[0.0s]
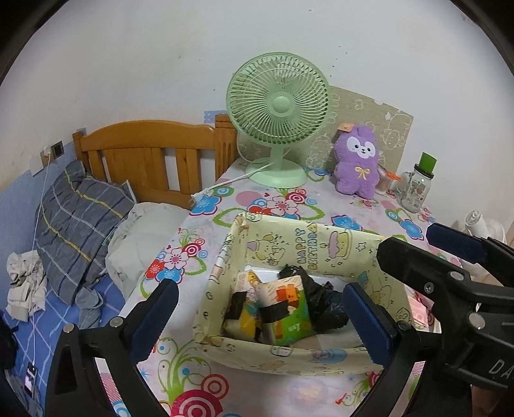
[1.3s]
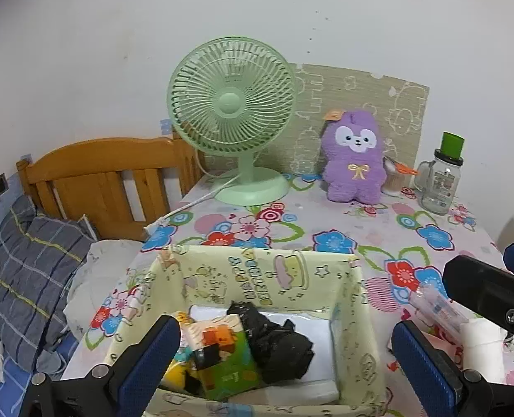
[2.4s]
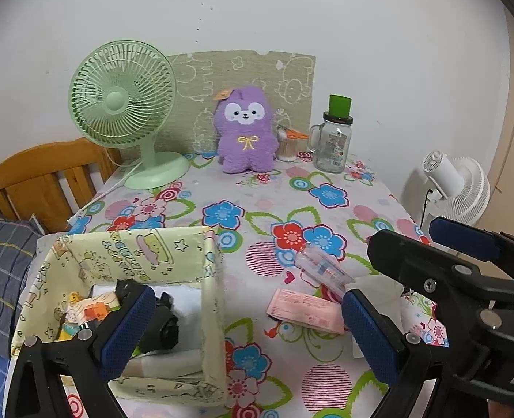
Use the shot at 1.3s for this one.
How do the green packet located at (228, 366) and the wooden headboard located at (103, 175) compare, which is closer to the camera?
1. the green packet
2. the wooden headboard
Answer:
1.
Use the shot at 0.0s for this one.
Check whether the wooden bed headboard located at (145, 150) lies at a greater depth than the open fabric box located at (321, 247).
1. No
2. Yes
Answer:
2.
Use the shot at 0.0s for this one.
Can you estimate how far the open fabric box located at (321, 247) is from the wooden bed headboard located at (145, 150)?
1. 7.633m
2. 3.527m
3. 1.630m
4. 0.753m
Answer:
4.
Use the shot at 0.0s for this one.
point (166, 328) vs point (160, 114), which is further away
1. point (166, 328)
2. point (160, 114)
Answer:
2.
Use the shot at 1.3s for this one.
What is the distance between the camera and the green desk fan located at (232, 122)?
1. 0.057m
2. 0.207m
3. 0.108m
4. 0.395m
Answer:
4.
